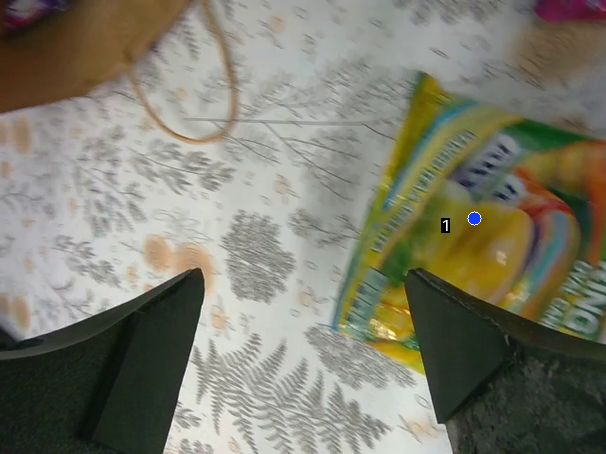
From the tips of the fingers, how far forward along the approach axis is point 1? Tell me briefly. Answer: Close to 2.1 cm.
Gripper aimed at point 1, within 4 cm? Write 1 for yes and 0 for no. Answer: 0
